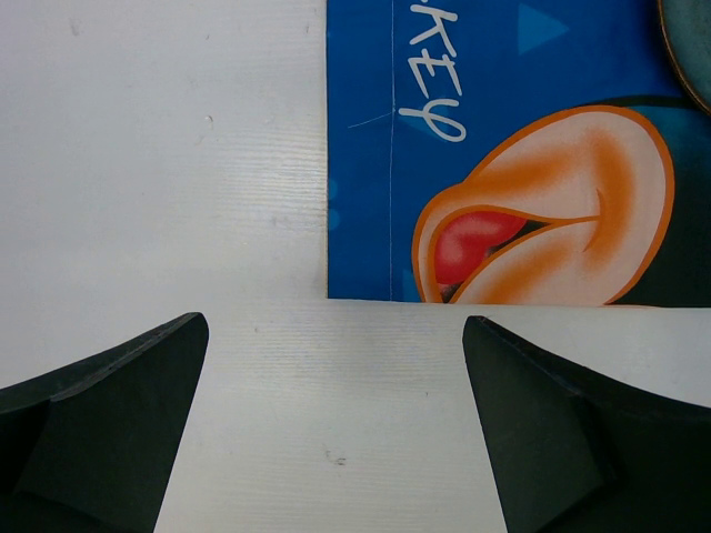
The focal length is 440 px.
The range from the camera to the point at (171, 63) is 11.7 in.
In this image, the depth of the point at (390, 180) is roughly 11.7 in.
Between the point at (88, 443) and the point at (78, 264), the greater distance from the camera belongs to the point at (78, 264).
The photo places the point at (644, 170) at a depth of 11.3 in.
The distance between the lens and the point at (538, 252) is 11.8 in.
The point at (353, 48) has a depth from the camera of 11.3 in.
